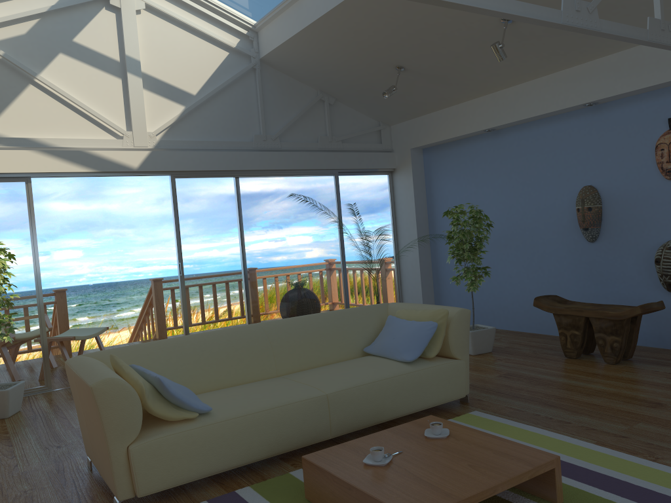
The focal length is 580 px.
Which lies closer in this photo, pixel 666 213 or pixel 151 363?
pixel 151 363

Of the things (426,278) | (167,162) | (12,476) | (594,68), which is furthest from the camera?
(426,278)

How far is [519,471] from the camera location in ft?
7.63

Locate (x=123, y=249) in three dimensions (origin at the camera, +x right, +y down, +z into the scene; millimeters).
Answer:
(-4372, -34, 11985)

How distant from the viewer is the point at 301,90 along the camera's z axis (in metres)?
6.87

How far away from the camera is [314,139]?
6.95 m

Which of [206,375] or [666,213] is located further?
[666,213]

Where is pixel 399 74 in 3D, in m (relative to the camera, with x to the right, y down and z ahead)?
(0.66, -1.82, 5.99)

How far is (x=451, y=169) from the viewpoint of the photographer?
6943 millimetres

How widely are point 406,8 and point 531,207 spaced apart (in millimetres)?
2402

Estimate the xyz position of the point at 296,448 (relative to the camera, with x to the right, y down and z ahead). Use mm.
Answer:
(-212, 1069, 3155)

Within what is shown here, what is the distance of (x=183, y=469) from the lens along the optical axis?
2.80 meters

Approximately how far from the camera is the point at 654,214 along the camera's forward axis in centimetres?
497

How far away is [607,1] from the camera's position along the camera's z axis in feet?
14.2

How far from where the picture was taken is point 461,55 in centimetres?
552

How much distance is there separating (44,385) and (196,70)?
11.4 feet

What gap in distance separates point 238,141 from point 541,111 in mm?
3147

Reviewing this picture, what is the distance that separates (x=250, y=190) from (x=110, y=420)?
406 cm

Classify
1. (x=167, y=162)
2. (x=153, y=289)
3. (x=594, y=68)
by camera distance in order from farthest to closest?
1. (x=153, y=289)
2. (x=167, y=162)
3. (x=594, y=68)

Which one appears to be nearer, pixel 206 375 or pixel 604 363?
pixel 206 375

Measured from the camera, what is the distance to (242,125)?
21.2 ft

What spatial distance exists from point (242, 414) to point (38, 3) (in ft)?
14.9

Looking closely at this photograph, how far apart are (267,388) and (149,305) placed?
5.31 metres
